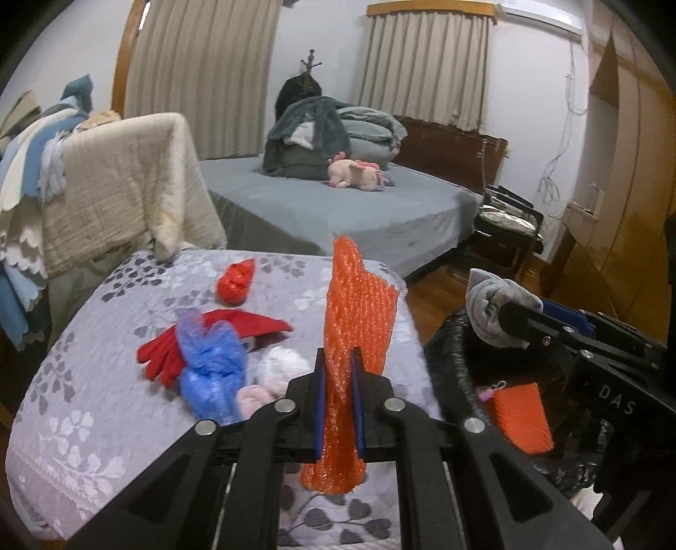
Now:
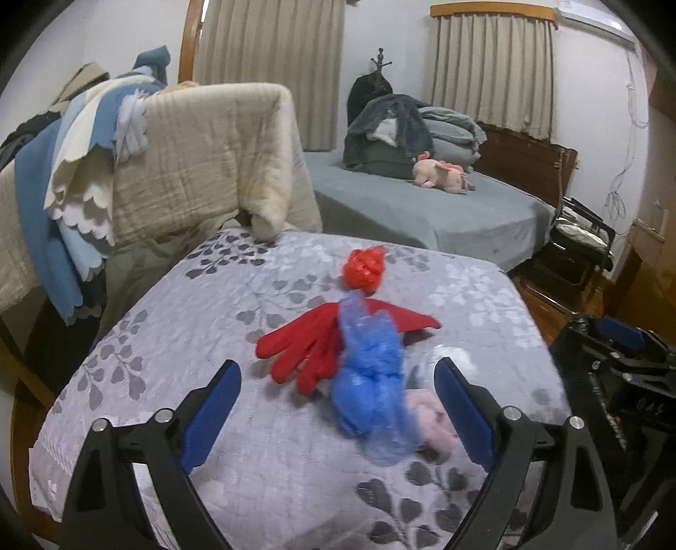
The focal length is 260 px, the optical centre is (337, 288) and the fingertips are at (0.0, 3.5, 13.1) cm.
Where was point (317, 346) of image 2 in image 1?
[170, 353]
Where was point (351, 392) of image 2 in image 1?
[190, 387]
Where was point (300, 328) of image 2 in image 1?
[163, 339]
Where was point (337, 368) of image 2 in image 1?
[181, 368]
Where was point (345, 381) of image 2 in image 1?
[185, 378]
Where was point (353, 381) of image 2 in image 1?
[190, 378]
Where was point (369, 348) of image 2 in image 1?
[203, 352]
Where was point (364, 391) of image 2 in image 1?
[198, 385]
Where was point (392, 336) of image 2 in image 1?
[230, 341]
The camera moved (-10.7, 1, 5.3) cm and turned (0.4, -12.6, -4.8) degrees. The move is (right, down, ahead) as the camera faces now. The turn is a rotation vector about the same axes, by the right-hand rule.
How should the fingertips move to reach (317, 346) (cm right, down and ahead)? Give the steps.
In image 1: (170, 353)
Lens distortion: too large to triangulate
Depth by eye ≈ 19.9 cm
Right of the camera = (x − centre x) × depth ÷ focal length = (317 − 337) × 19.9 ÷ 260 = -1.5 cm
Down from the camera = (y − centre y) × depth ÷ focal length = (346 − 288) × 19.9 ÷ 260 = 4.4 cm
Offset = (right, down, depth) − fingertips = (-1.5, 4.4, 19.9) − (0.0, 3.5, 13.1) = (-1.5, 0.9, 6.8) cm
Between the fingers? no
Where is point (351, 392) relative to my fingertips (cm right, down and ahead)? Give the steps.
In image 1: (190, 387)
Lens distortion: too large to triangulate
Depth by eye ≈ 17.4 cm
Right of the camera ≈ 1.0 cm
Down from the camera ≈ 7.4 cm
Offset = (right, down, depth) − fingertips = (1.0, 7.4, 17.4) − (0.0, 3.5, 13.1) = (1.0, 3.9, 4.3) cm
Between the fingers? no
